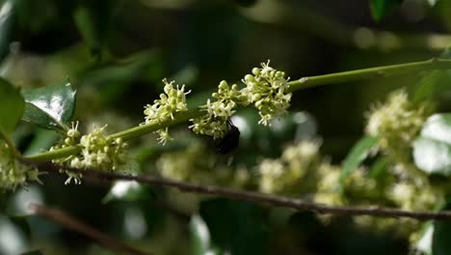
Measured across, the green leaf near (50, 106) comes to 1.5cm.
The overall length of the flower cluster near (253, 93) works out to 2.9cm.
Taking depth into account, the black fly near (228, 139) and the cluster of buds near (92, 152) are 4.7cm apart.
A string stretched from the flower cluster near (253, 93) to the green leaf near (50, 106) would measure 6.8cm.
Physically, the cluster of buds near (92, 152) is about 2.0cm in length.
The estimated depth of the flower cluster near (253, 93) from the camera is 34.8cm.
